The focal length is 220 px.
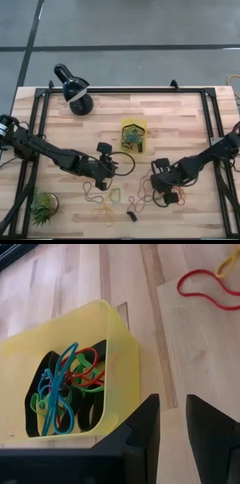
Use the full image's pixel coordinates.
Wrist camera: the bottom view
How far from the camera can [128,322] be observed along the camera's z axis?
0.275 metres

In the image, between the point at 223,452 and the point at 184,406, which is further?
the point at 184,406

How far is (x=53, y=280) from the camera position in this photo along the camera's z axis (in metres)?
0.418

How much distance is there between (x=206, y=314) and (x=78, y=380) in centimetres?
15.7

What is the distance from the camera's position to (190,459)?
0.581ft

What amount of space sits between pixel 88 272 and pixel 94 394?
22.5cm

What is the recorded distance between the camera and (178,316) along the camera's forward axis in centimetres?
23.4

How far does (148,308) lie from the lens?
265mm

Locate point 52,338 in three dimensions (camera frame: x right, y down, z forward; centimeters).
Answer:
(-8.1, -3.1, 27.9)

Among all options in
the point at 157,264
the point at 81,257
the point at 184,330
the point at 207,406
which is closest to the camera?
the point at 207,406

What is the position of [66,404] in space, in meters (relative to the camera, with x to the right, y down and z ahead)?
(-0.053, 0.041, 0.229)

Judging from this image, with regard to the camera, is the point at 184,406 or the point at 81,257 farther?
the point at 81,257

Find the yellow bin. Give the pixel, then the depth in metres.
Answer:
[119, 357], 0.201 metres

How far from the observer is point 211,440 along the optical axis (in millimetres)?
66

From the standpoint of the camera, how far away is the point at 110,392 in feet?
0.577

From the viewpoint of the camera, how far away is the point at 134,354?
0.234 m

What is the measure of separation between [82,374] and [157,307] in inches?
4.59

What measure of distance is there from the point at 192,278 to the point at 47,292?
0.274 meters
